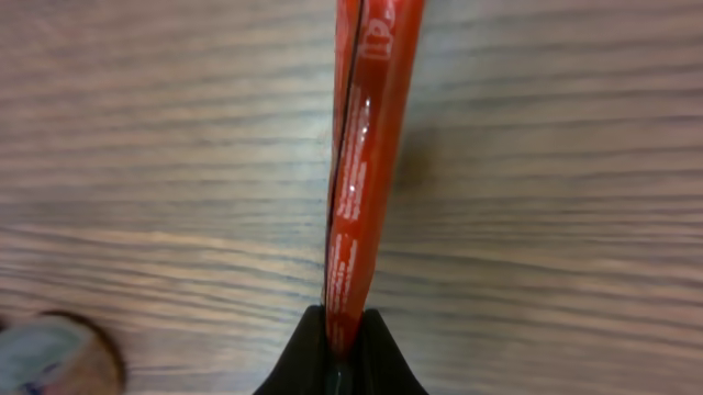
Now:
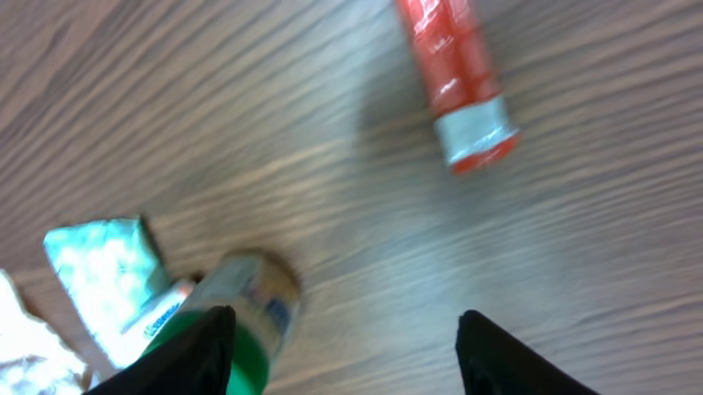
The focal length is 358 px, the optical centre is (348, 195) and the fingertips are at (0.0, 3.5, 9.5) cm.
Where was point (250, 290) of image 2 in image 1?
[41, 385]
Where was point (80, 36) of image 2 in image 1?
out of view
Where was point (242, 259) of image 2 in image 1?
[65, 326]
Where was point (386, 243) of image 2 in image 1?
[249, 375]
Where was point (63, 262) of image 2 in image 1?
out of view
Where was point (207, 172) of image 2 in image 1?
[66, 209]
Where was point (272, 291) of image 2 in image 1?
[78, 390]
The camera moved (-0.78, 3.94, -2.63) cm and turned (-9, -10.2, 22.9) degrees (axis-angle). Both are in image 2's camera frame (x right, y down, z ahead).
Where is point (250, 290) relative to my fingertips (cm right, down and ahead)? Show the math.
Match in image 1: (41, 385)
Lens distortion: small
Corrected for the turn = (41, 385) rotated by (9, 10.2, -22.9) degrees = (222, 377)
Shift in y = 377 - 290 = 87 px
Pixels from centre = 377 - 195 = 182 px
Depth = (focal length * move down - pixels from centre * move ahead) / shift = (358 * 3.94 - 182 * (-2.63)) / 87 = (1410.52 - (-478.66)) / 87 = 1889.18 / 87 = 21.7 cm
Right of the camera = (x - centre x) * depth / focal length = (250 - 348) * 21.7 / 358 = -5.9 cm
Down from the camera = (y - centre y) * depth / focal length = (290 - 195) * 21.7 / 358 = 5.8 cm
From the fingertips = (right, down, depth) - fingertips = (-5.9, 5.8, 21.7) - (0.0, 3.5, 9.5) = (-5.9, 2.3, 12.2) cm
If I closed now, would that point be between the fingertips? no
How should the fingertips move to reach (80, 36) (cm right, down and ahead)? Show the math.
Match in image 1: out of view, so can't triangulate
Depth ~ 20.3 cm
Right of the camera ~ -15.4 cm
Down from the camera ~ -9.2 cm
From the fingertips = (right, down, depth) - fingertips = (-15.4, -9.2, 20.3) - (0.0, 3.5, 9.5) = (-15.4, -12.7, 10.8) cm
If I closed now, would that point be between the fingertips? no
